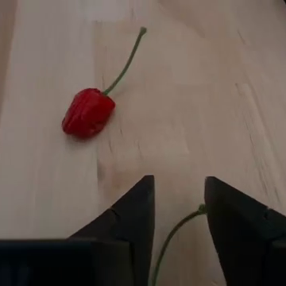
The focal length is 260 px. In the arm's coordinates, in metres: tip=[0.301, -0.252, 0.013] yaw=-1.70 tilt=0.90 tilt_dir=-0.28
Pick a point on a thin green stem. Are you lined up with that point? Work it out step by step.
Thin green stem: at (168, 239)
Spot straight below the gripper: (171, 200)
Offset right in the picture: about -0.002 m
Offset up in the picture: about -0.017 m
Picture right, in the arm's axes = (cos(yaw), sin(yaw)) = (cos(-1.70), sin(-1.70)) = (-0.129, -0.992)
Picture up, in the arm's axes = (-sin(yaw), cos(yaw)) = (0.992, -0.129)
Move = offset right * picture right + offset up * picture up = -0.002 * (-0.129, -0.992) + (-0.017) * (0.992, -0.129) = (-0.017, 0.004) m
Goal = tip + move = (0.301, -0.252) + (-0.017, 0.004) = (0.284, -0.248) m
Length of the move = sqrt((-0.017)^2 + 0.004^2) = 0.017 m
Lined up (within 0.02 m)? 0.017 < 0.02, so yes
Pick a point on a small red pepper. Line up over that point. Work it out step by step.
Small red pepper: at (88, 115)
Spot straight below the gripper: (171, 200)
Offset right in the picture: about -0.042 m
Offset up in the picture: about 0.037 m
Picture right, in the arm's axes = (cos(yaw), sin(yaw)) = (cos(-1.70), sin(-1.70)) = (-0.129, -0.992)
Picture up, in the arm's axes = (-sin(yaw), cos(yaw)) = (0.992, -0.129)
Move = offset right * picture right + offset up * picture up = -0.042 * (-0.129, -0.992) + 0.037 * (0.992, -0.129) = (0.042, 0.037) m
Goal = tip + move = (0.301, -0.252) + (0.042, 0.037) = (0.343, -0.215) m
Length of the move = sqrt(0.042^2 + 0.037^2) = 0.056 m
Lined up already (within 0.02 m)? 0.056 >= 0.02, so no
